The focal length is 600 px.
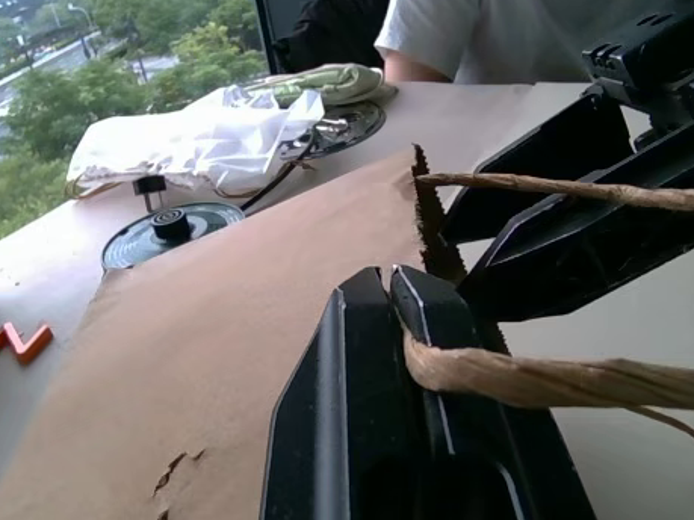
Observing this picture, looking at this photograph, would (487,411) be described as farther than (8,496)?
No

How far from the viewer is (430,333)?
6.8cm

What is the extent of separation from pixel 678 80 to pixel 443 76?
721 mm

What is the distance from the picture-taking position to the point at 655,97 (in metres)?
0.153

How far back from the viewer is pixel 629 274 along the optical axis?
0.133m

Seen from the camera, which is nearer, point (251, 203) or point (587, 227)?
point (587, 227)

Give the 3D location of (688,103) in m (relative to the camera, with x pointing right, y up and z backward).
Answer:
(0.082, 0.037, -0.141)

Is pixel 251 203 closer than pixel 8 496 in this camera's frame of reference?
No

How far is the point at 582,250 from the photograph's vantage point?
5.09 inches

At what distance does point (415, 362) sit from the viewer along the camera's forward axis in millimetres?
66

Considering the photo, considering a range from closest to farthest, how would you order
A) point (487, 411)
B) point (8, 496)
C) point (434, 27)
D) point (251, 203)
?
point (487, 411), point (8, 496), point (251, 203), point (434, 27)

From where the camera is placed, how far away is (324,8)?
0.911 metres

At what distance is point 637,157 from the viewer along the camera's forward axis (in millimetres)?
136

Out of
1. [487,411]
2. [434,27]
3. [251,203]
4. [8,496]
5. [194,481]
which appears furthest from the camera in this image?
[434,27]

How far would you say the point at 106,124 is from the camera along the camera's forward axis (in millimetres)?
620

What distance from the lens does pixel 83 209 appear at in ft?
1.916

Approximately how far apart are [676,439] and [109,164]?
53.2 cm

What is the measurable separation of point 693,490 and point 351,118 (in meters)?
0.541

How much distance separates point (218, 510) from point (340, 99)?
66.5 centimetres

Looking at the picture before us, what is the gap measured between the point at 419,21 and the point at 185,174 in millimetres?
430

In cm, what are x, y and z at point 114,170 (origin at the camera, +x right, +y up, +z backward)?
(-23.0, 8.9, -58.4)

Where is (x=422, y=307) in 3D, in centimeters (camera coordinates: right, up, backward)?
(0.9, -0.6, -7.2)

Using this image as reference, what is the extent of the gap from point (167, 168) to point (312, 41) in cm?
44.7
